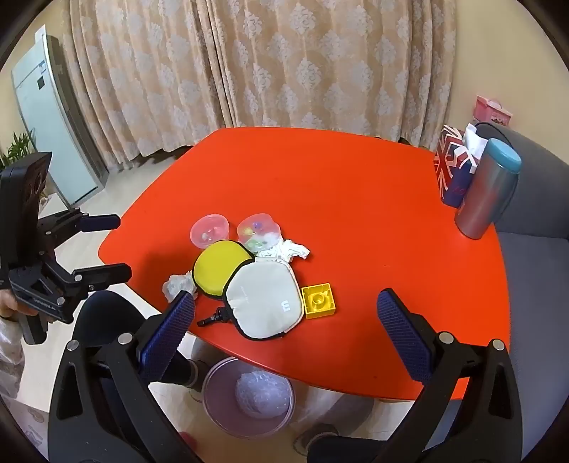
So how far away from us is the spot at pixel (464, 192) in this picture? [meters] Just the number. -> 0.275
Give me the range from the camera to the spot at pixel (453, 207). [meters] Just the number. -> 0.309
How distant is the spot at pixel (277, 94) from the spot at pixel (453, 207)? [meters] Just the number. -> 1.103
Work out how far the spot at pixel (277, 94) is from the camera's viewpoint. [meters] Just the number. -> 1.065
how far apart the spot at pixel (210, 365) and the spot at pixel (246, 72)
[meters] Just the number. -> 1.376
